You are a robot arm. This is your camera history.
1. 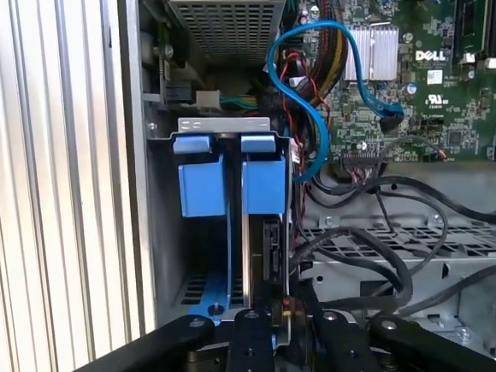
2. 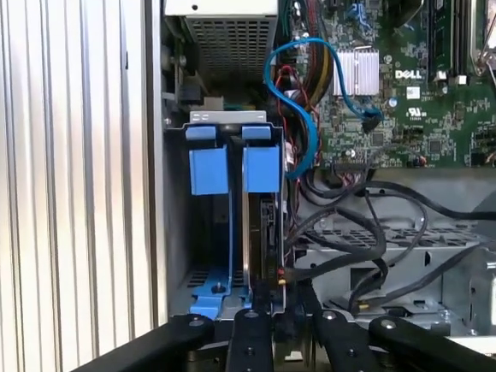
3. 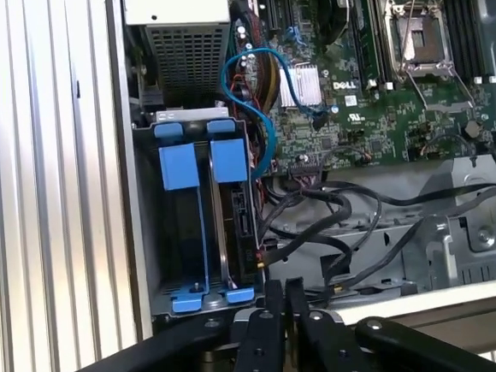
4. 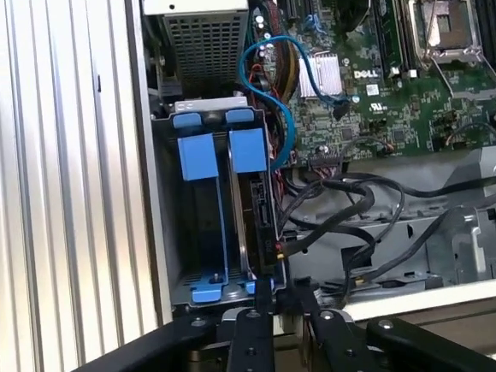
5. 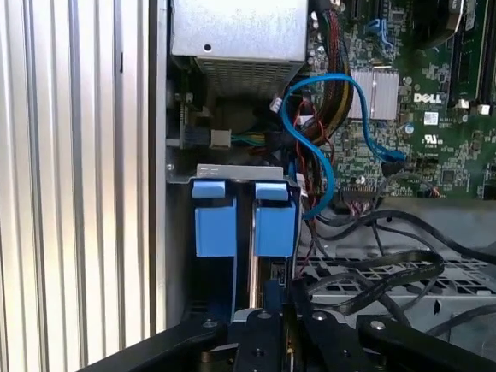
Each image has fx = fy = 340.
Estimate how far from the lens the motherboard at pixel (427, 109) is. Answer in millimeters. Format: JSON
{"estimate_mm": 306}
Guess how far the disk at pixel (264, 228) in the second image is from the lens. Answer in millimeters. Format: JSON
{"estimate_mm": 203}
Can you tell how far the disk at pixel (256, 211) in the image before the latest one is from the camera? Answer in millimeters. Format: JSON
{"estimate_mm": 210}
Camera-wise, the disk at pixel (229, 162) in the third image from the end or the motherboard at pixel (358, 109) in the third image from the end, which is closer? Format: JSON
{"estimate": "disk"}
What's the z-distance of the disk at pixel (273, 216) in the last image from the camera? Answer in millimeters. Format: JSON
{"estimate_mm": 175}
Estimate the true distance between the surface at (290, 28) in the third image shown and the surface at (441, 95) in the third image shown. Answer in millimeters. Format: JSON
{"estimate_mm": 197}
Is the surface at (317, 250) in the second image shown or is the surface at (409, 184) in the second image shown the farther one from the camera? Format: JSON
{"estimate": "surface at (409, 184) in the second image shown"}
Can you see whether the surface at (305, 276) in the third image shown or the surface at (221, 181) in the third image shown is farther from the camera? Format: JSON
{"estimate": "surface at (305, 276) in the third image shown"}
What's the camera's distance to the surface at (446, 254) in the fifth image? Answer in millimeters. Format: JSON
{"estimate_mm": 327}
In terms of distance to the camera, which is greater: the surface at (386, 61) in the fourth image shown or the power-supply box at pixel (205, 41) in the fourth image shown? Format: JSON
{"estimate": "surface at (386, 61) in the fourth image shown"}
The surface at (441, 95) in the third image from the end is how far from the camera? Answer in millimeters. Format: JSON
{"estimate_mm": 392}
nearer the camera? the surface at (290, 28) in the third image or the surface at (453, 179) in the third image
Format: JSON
{"estimate": "surface at (453, 179) in the third image"}
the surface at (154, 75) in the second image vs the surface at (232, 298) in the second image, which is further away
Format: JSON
{"estimate": "surface at (232, 298) in the second image"}
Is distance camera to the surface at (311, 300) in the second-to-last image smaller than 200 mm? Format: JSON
{"estimate": true}
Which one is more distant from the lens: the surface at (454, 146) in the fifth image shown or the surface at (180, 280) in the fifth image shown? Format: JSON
{"estimate": "surface at (454, 146) in the fifth image shown"}
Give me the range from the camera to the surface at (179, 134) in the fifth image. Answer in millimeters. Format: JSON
{"estimate_mm": 185}
